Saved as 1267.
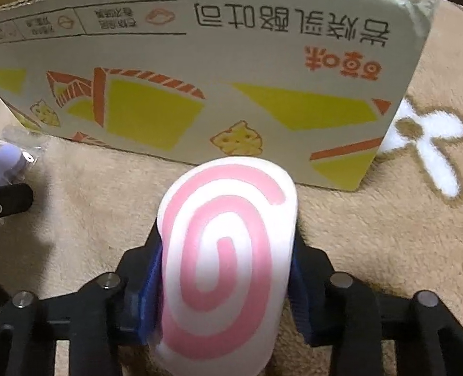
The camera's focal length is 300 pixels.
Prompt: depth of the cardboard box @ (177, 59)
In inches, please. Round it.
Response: 4 inches

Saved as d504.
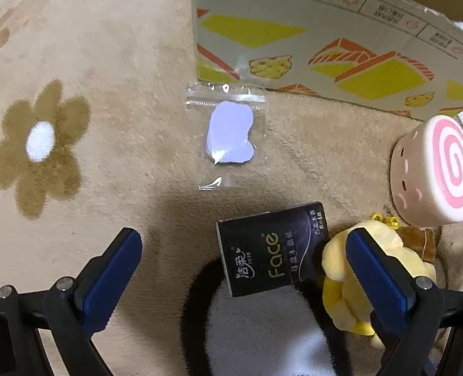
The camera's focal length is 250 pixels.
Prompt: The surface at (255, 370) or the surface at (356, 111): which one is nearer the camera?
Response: the surface at (255, 370)

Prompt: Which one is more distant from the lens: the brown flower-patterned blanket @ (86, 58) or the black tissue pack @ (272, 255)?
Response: the brown flower-patterned blanket

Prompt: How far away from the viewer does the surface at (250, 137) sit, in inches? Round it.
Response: 7 inches

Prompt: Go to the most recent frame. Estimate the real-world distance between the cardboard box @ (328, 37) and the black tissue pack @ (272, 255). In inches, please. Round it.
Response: 5 inches

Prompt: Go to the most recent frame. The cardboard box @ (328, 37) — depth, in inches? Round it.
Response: 4 inches

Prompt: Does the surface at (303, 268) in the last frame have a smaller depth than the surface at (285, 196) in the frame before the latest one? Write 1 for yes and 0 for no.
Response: 0

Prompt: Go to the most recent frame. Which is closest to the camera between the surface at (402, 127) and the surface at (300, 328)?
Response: the surface at (300, 328)

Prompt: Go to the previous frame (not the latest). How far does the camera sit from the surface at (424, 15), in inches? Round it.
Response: 2 inches

